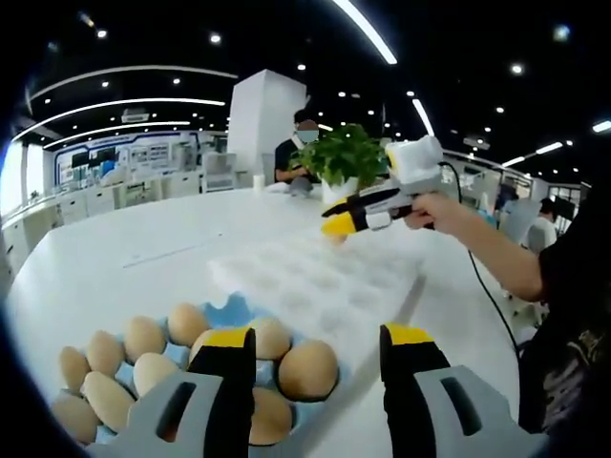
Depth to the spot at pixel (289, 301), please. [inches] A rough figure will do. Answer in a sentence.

From where the picture was taken, the spot at pixel (289, 301) is about 8 inches away.

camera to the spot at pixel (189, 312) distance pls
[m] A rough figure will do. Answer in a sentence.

The z-distance from the camera to the spot at pixel (189, 312) is 0.13 metres.

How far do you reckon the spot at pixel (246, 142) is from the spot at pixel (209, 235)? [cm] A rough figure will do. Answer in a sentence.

The real-world distance between the spot at pixel (246, 142) and the spot at pixel (209, 235) is approximately 311 centimetres.

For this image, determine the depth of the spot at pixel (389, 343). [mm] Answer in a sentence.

The depth of the spot at pixel (389, 343) is 86 millimetres.

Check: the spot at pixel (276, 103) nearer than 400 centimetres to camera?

yep

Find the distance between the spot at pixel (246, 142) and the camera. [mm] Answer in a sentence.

From the viewpoint of this photo, the spot at pixel (246, 142) is 2992 millimetres away.

